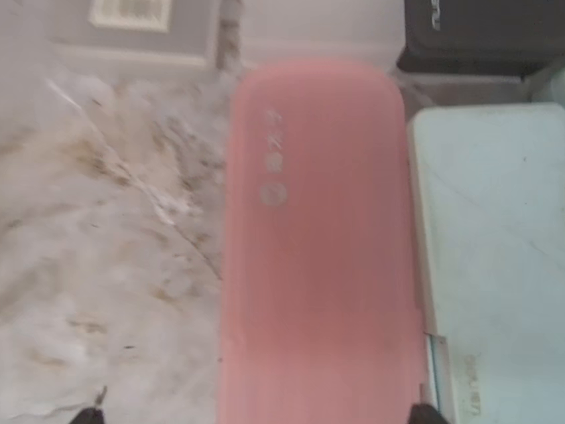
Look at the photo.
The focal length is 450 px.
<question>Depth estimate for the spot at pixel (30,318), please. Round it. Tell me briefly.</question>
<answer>Depth: 7 inches.</answer>
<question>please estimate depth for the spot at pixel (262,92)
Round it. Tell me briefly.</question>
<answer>Approximately 7 inches.</answer>
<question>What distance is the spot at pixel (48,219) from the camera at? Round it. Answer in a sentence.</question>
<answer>I'd estimate 7 inches.</answer>
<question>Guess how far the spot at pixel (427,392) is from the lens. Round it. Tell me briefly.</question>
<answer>7 inches, roughly.</answer>
